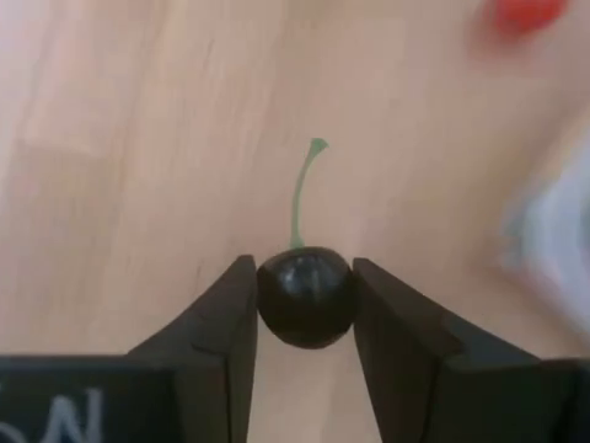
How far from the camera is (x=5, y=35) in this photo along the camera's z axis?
15.1 centimetres

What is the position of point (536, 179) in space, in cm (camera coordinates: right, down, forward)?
(9.4, -1.7, 16.3)

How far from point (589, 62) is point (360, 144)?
9.7 cm

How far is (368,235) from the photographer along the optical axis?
0.515 ft

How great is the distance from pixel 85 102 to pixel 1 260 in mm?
70

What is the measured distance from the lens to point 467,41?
0.536ft

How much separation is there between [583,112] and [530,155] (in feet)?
0.091

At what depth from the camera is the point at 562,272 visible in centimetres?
10.0

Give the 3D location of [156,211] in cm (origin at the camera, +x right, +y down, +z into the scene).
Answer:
(-5.4, -0.4, 15.2)

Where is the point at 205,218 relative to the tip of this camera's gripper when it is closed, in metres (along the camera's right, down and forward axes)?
(-0.037, -0.019, 0.043)

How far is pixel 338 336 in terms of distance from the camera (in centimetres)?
10.1

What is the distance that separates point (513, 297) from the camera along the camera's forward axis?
15.9 centimetres

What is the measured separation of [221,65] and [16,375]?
145 millimetres

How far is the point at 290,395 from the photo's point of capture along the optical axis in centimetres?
15.2

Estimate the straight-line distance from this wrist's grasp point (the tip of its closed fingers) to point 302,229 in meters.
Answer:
0.048

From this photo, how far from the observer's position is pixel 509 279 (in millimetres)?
160

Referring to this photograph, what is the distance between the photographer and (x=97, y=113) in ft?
0.499

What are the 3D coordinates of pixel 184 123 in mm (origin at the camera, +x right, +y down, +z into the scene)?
(-44, -39, 154)

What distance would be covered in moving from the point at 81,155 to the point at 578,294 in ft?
0.545

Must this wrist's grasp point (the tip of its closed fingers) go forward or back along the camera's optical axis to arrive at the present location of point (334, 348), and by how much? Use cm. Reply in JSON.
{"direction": "forward", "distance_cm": 4.4}

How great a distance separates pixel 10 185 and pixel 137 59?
7.1 centimetres

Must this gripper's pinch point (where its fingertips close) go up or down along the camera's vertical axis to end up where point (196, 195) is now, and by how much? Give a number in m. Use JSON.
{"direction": "up", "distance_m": 0.028}
